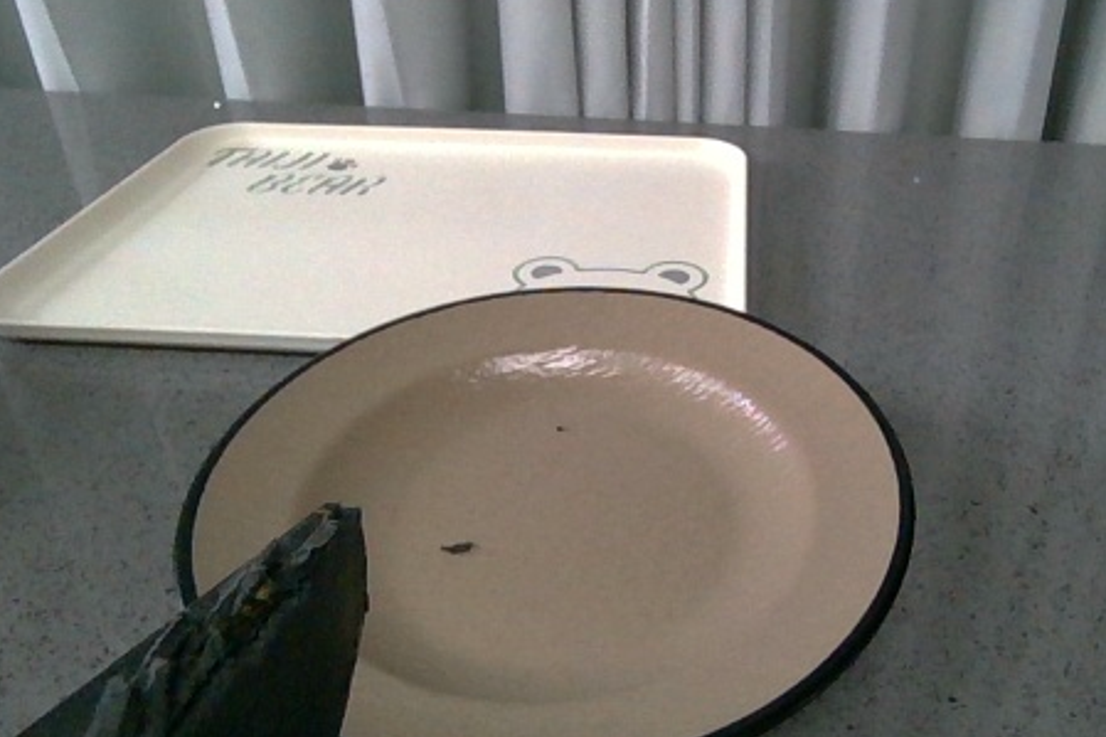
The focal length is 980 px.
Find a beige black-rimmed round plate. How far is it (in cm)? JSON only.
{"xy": [639, 506], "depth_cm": 34.4}
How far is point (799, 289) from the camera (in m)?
0.513
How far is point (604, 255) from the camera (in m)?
0.540
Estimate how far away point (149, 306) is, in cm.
48.5
